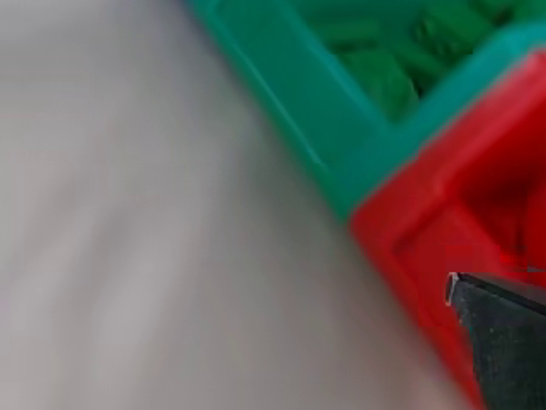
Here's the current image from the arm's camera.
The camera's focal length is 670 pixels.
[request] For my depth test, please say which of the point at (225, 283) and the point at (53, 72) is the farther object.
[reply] the point at (53, 72)
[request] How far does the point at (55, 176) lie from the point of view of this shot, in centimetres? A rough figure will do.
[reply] approximately 23 centimetres
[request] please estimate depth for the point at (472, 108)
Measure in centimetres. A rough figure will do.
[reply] approximately 19 centimetres
